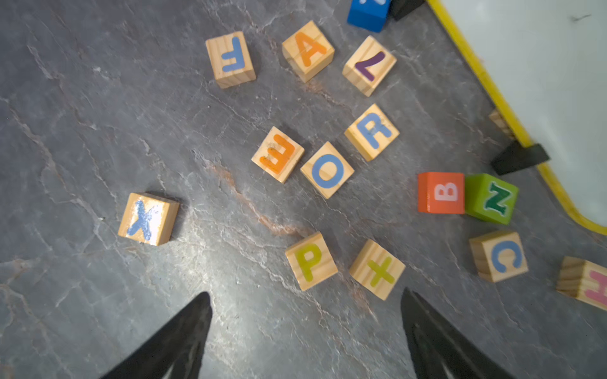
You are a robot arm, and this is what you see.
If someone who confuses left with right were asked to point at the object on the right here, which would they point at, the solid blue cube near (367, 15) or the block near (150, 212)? the block
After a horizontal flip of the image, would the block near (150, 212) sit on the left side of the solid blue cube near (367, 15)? no
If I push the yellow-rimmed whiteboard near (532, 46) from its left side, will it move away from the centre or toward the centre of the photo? away from the centre
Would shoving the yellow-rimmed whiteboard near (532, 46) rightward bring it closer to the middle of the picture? no
